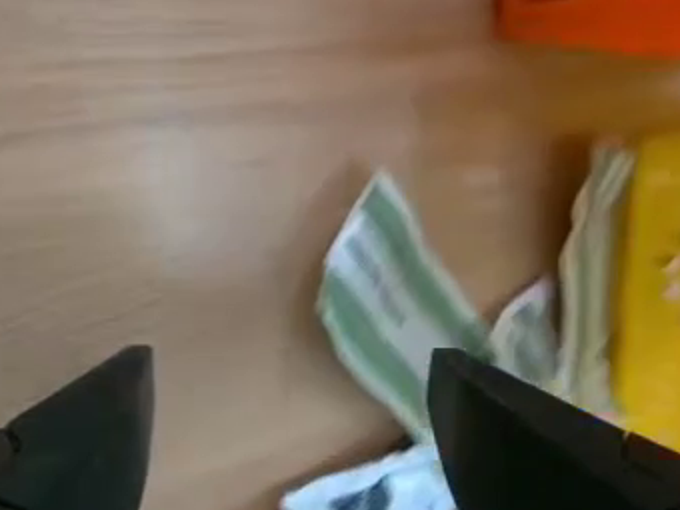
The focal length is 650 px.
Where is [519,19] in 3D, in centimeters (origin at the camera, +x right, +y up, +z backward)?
(3.6, 4.9, -14.2)

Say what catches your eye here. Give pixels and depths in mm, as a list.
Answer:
- green-and-white strip (381,301): 139 mm

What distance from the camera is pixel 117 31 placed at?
9.7 cm

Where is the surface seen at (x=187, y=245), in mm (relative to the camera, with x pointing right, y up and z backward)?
(-27, 2, -111)

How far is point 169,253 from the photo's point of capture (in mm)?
110

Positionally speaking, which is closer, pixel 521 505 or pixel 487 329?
pixel 521 505

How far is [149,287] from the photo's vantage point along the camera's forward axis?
0.356ft

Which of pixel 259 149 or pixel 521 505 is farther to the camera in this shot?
pixel 259 149

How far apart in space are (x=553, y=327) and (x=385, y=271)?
0.066m

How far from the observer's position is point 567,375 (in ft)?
0.610

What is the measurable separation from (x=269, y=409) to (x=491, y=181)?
0.245ft

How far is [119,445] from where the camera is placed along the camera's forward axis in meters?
0.079

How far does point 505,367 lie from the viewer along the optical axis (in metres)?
0.171

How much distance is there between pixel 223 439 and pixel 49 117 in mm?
68

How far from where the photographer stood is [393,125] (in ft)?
0.449

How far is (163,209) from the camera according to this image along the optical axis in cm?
10.7

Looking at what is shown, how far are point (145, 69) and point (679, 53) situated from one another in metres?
0.087

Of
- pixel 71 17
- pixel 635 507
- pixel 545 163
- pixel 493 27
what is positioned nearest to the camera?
pixel 635 507
